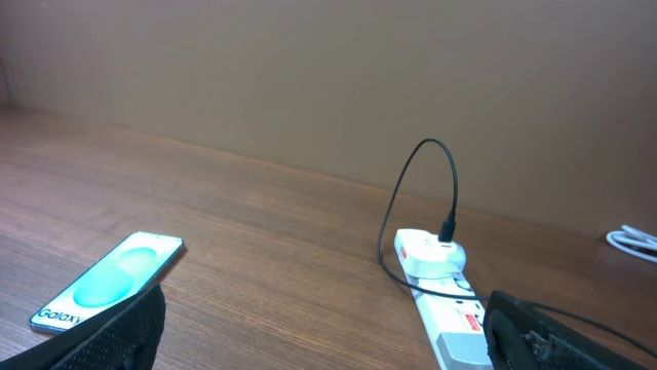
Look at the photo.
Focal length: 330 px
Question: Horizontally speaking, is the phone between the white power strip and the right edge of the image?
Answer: No

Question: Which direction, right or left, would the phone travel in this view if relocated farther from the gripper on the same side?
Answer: Left

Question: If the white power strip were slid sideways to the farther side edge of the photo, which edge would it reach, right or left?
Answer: Left

